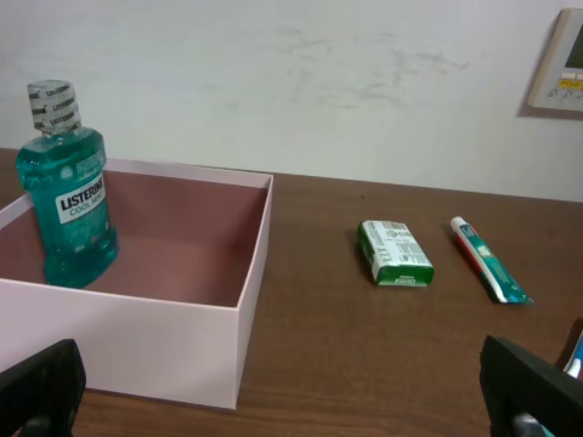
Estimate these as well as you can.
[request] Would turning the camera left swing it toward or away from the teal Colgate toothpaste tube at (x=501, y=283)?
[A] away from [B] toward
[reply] [A]
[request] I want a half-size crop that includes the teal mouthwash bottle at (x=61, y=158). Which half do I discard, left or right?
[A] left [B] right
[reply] [B]
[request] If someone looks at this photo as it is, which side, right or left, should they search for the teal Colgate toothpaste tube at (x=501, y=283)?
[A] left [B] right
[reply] [B]
